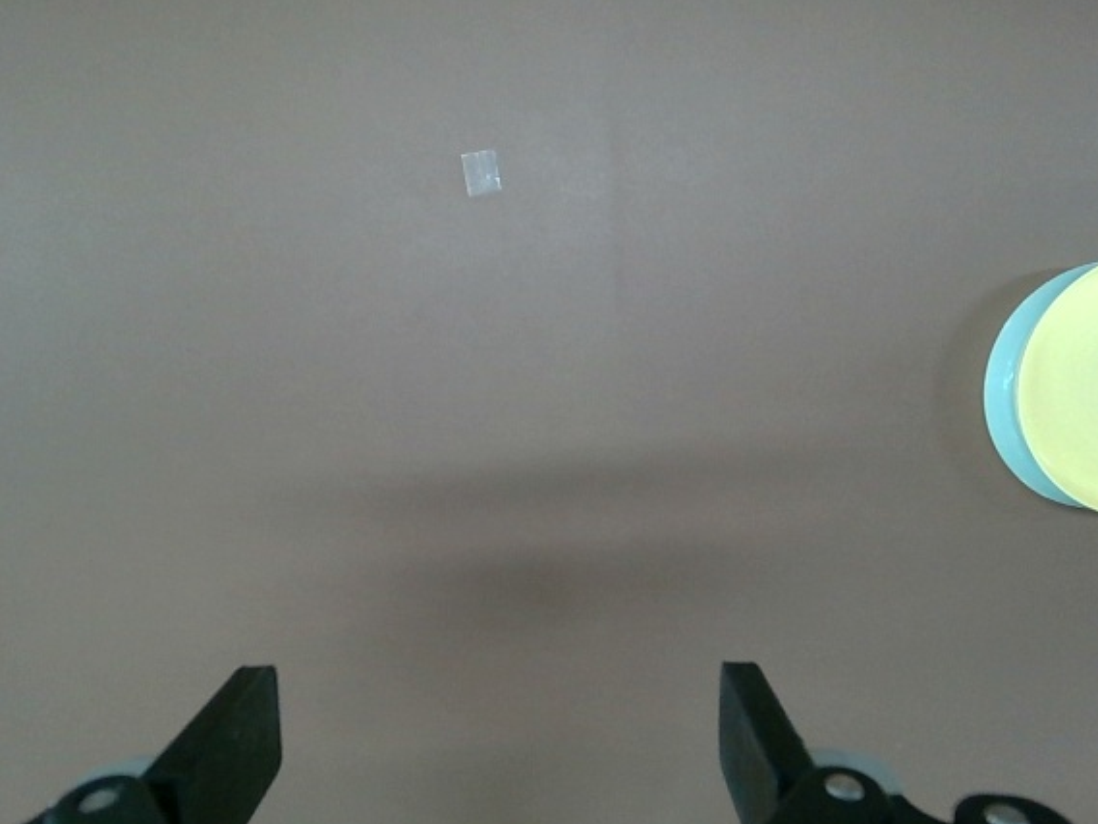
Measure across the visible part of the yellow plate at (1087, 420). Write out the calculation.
True size ≈ 16.2 cm
Endpoints: (1087, 273), (1087, 504)
Size in pixels = 504 − 273 = 231 px
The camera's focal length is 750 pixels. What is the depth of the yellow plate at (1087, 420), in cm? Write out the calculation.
Distance from the camera = focal length × true size / size in pixels = 750 × 16.2 / 231 = 52.6 cm
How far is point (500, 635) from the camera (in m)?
0.574
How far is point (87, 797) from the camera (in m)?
0.103
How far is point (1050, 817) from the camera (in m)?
0.094
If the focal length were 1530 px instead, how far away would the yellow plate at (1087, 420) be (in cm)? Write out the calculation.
Distance from the camera = focal length × true size / size in pixels = 1530 × 16.2 / 231 = 107.3 cm
